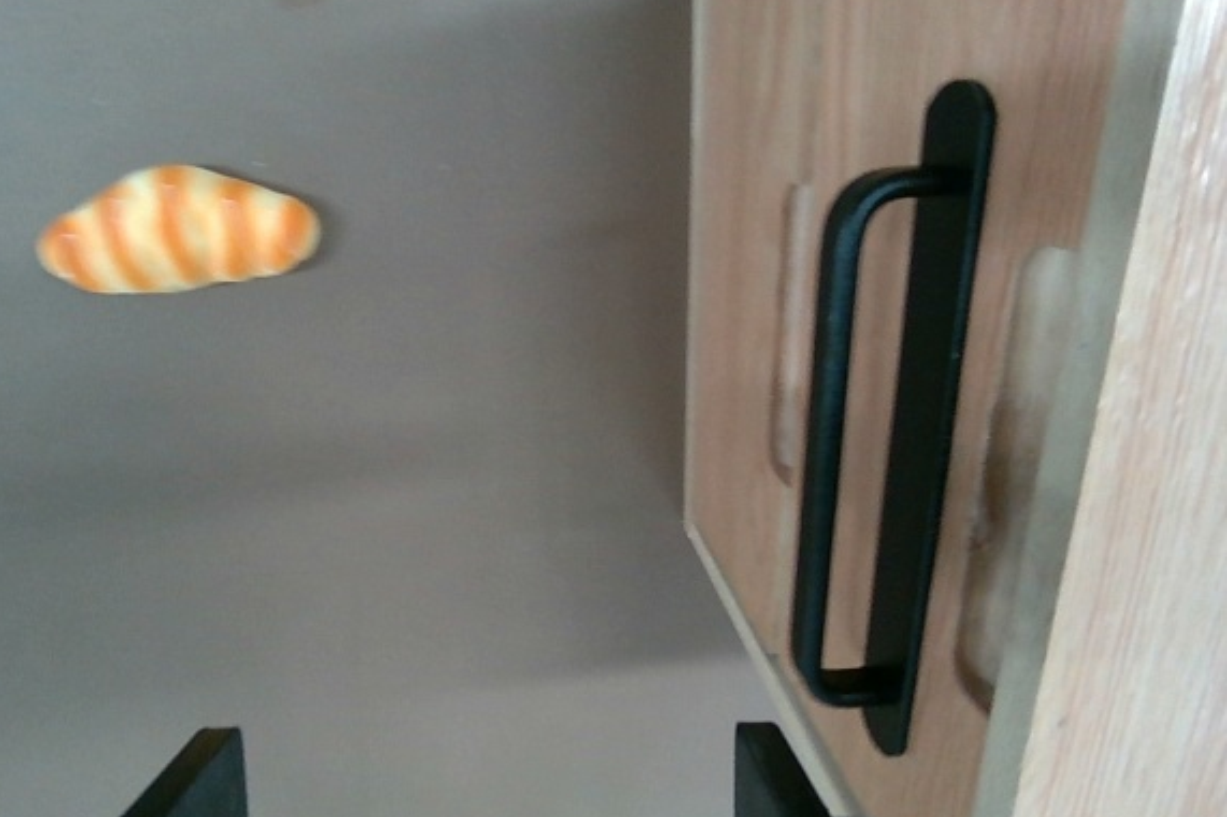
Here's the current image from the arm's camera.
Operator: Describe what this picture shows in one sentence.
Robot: A bread-like object with orange and cream bands lies on a grey surface beside a wooden unit with a black handle, with two dark gripper tips at the bottom edge.
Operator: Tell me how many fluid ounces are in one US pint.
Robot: One US pint is 16 US fluid ounces.
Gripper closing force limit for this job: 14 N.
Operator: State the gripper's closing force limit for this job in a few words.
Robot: 14 N
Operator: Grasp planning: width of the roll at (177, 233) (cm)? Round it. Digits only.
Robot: 6
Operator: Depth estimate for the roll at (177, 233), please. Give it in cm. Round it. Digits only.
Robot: 41
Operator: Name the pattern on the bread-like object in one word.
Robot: Stripes
